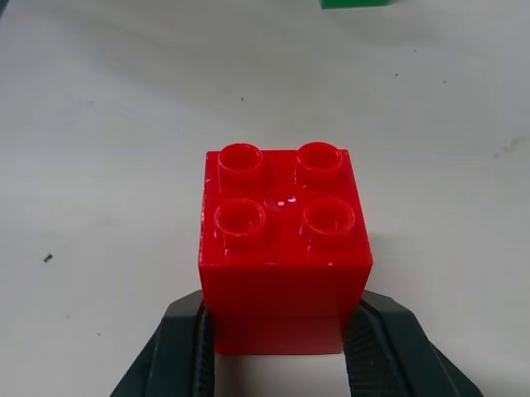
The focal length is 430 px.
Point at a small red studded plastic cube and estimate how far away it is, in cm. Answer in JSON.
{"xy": [286, 261], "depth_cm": 7.2}
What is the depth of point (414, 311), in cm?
9.9
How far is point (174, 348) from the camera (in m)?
0.071
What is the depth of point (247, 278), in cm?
7.5
